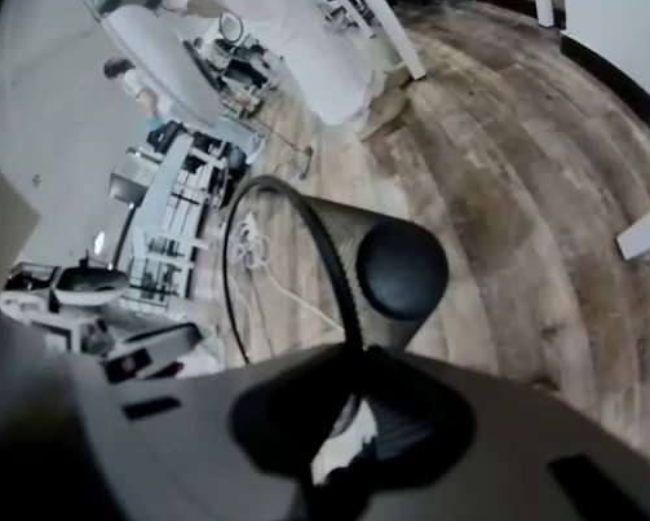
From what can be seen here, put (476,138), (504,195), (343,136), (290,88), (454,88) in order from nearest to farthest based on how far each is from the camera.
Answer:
(504,195)
(476,138)
(454,88)
(343,136)
(290,88)

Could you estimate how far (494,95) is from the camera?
1.138 ft

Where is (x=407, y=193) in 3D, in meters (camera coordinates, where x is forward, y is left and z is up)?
(0.520, -0.243, 0.201)

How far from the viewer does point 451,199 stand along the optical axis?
422mm

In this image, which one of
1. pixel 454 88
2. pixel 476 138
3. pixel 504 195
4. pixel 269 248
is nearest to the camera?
pixel 504 195

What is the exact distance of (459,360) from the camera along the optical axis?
1.114 ft

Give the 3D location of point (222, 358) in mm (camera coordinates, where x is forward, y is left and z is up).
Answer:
(1196, 699, -656)

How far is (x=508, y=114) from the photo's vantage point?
0.32 m

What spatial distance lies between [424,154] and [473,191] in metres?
0.21

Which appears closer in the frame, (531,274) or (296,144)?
(531,274)

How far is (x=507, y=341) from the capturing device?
0.914ft

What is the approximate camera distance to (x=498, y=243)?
0.33 meters

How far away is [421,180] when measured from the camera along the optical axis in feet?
1.62

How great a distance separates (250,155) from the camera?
1.69 meters

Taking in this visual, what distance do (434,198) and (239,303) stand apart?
113.5 centimetres

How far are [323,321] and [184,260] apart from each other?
264.1 cm

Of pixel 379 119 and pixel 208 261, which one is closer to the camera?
pixel 379 119

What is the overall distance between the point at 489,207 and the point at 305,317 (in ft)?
2.20

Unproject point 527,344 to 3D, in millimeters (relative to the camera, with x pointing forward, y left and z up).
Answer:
(246, -395, -180)

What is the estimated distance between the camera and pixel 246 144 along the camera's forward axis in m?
1.61

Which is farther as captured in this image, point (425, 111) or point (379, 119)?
point (379, 119)

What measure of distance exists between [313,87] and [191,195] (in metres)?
3.22

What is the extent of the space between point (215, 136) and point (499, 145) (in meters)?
2.00
